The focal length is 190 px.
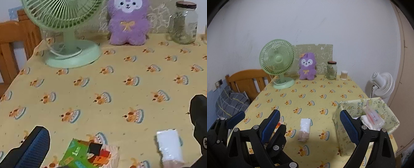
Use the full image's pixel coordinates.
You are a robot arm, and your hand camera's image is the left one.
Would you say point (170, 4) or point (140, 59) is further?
point (170, 4)

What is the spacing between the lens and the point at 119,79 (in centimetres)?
44.0

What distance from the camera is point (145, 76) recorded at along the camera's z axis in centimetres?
44.3

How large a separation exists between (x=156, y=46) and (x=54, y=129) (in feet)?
1.379

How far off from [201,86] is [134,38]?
281 mm

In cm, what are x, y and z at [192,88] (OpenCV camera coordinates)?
(19.4, 1.0, 38.7)

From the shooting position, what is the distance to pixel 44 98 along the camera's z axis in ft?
1.303

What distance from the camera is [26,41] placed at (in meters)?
0.687

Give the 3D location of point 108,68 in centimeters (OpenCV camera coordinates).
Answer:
(1.4, -4.1, 49.0)

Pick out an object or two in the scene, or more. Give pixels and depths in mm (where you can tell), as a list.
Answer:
- purple plush toy (128, 13): 562 mm
- glass jar (184, 23)

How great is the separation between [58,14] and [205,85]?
36.5 centimetres

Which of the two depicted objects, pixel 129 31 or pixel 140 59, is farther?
pixel 129 31

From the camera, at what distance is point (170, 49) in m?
0.565

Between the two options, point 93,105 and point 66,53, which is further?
point 66,53

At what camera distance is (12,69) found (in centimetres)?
75.9

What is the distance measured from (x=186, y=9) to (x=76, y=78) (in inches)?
15.85

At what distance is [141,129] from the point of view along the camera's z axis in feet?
1.001

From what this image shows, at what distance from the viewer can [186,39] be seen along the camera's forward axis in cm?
58.5
